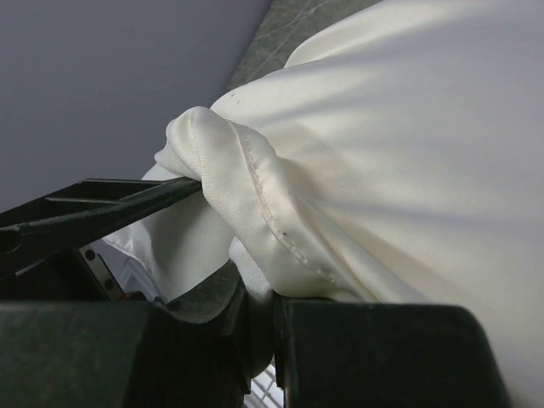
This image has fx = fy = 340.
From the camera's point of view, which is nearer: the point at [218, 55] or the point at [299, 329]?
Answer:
point at [299, 329]
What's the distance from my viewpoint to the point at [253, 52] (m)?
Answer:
0.815
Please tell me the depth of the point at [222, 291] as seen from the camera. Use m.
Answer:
0.084
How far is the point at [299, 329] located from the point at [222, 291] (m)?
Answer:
0.055
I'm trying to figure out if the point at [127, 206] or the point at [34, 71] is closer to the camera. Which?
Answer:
point at [127, 206]
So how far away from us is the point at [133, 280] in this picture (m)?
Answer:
0.834
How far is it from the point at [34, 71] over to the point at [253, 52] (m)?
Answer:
0.459
